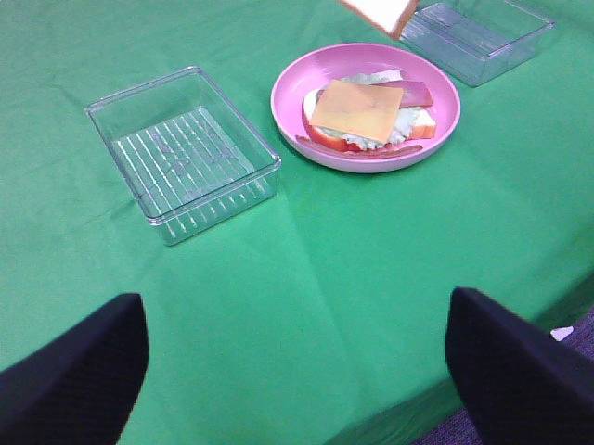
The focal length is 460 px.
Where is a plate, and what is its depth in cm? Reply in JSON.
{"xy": [312, 71], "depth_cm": 57.1}
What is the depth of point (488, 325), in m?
0.10
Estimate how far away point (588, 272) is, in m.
0.41
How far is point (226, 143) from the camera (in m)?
0.52
